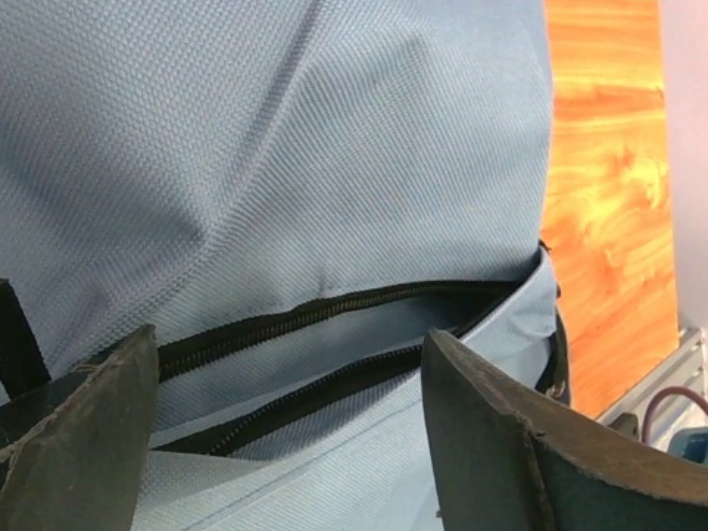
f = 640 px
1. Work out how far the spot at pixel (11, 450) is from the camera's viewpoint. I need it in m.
0.07 m
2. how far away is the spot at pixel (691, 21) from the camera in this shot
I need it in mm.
662 mm
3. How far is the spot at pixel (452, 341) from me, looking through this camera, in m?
0.14 m
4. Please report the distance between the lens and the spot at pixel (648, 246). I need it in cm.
62 cm
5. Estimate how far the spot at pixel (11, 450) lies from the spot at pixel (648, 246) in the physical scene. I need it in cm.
63 cm
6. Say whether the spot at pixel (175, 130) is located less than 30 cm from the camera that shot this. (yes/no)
yes
